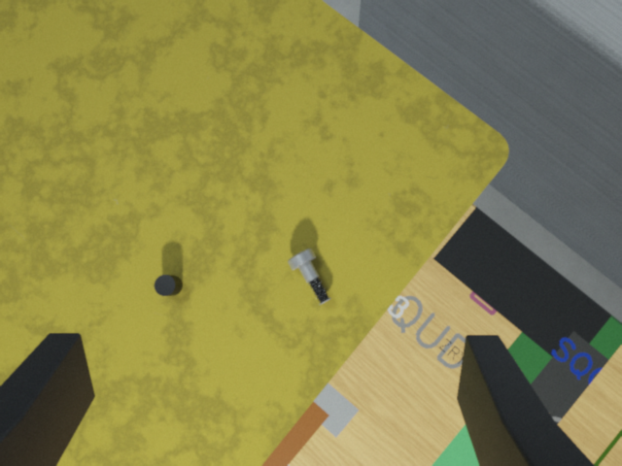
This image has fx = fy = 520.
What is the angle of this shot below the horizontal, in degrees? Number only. 83
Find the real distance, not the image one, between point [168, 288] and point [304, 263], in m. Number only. 0.09
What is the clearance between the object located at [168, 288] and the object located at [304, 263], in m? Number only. 0.08
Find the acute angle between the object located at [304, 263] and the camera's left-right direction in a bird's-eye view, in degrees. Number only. 61
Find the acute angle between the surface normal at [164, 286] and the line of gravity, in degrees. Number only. 0
